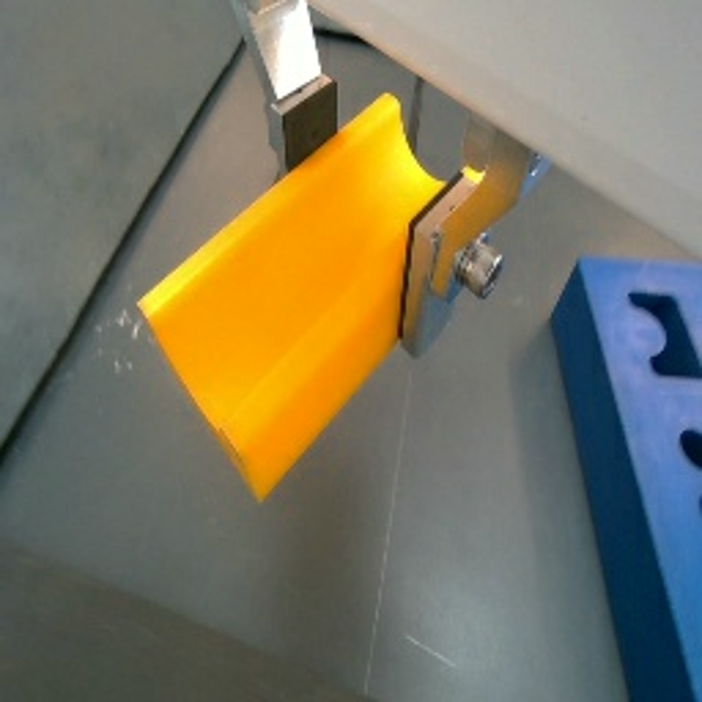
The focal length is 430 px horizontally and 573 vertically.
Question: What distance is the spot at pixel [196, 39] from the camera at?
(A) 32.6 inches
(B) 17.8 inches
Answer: B

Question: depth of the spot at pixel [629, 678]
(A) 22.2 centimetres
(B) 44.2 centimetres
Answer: A

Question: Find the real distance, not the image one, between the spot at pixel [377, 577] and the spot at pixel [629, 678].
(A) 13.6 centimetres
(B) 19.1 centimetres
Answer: A

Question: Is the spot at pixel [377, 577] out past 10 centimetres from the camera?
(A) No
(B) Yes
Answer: B

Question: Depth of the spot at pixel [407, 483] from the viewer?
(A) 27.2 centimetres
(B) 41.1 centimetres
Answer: A

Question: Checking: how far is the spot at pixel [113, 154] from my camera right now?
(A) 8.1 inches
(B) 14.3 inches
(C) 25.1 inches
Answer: B

